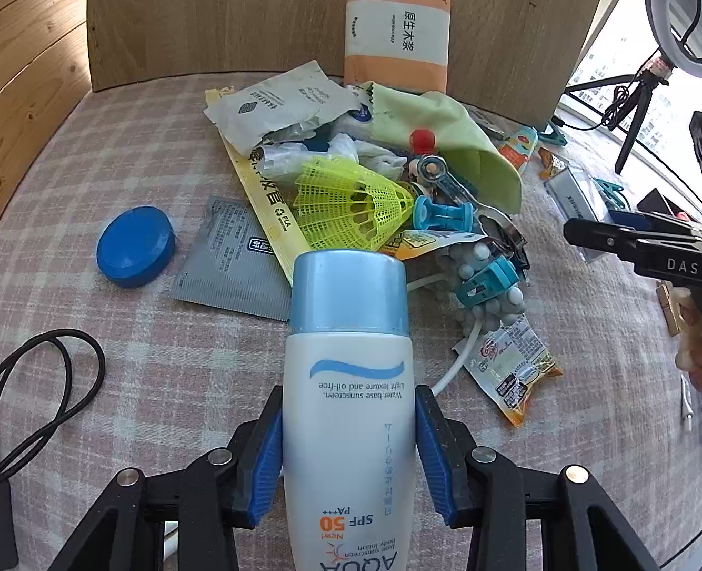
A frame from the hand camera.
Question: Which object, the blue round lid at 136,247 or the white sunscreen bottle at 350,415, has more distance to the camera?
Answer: The blue round lid is more distant.

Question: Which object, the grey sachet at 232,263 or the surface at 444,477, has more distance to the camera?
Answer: The grey sachet at 232,263 is more distant.

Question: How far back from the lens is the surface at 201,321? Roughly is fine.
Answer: Somewhere near 16 centimeters.

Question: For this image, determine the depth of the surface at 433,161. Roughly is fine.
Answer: Depth: 18 centimeters.

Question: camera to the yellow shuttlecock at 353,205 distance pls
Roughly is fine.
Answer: The depth is 17 centimeters.

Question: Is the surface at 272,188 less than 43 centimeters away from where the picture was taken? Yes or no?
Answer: Yes.

